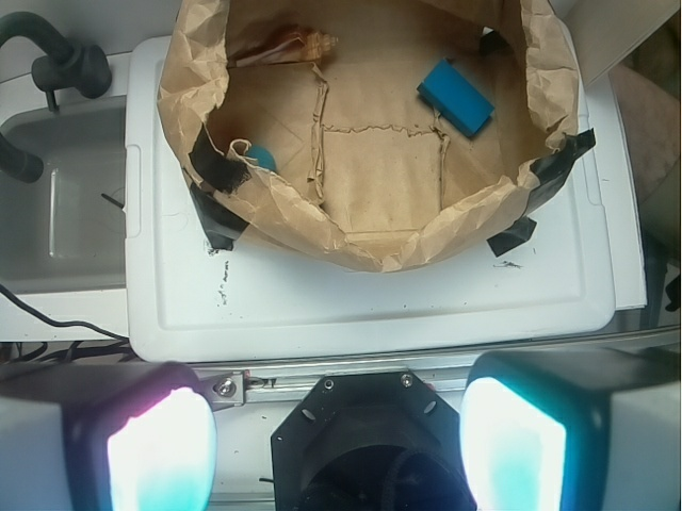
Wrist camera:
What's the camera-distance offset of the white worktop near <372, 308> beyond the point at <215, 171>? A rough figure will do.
roughly 120 millimeters
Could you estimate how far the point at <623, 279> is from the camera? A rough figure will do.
roughly 303 millimeters
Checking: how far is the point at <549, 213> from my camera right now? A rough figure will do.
roughly 308 millimeters
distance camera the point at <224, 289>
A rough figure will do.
roughly 312 millimeters
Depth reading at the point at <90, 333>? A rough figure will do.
roughly 346 millimeters
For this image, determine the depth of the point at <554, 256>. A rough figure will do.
roughly 304 millimeters
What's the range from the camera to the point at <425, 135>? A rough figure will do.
roughly 303 millimeters
